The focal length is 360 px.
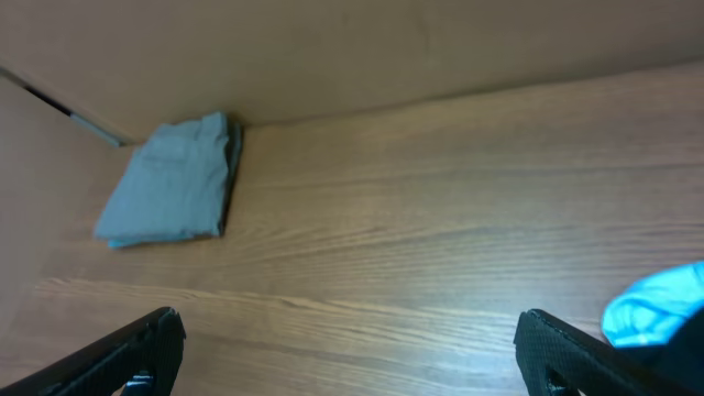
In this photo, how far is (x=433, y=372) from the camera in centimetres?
44.4

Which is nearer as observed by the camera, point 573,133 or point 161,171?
point 573,133

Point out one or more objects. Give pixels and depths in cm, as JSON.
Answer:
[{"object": "brown back wall", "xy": [331, 55], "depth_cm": 59.4}]

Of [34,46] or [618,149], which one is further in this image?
[34,46]

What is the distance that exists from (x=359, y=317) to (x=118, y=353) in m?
0.471

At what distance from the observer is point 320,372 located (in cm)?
49.6

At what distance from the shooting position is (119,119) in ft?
2.861

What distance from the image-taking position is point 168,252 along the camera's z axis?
72.1cm

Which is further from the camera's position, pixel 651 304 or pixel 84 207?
pixel 84 207

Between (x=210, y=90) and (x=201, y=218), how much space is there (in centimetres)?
26.0

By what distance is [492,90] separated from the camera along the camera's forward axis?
62.0 centimetres

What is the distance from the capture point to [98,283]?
29.77 inches

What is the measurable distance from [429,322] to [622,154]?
0.350m

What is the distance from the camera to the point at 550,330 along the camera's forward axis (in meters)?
0.080

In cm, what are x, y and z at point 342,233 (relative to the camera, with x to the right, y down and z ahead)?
(-1.0, 6.2, 59.2)

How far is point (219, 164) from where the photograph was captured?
0.710 m

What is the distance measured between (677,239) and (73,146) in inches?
48.64

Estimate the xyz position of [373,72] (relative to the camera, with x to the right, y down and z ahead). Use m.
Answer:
(0.043, -0.215, 0.617)
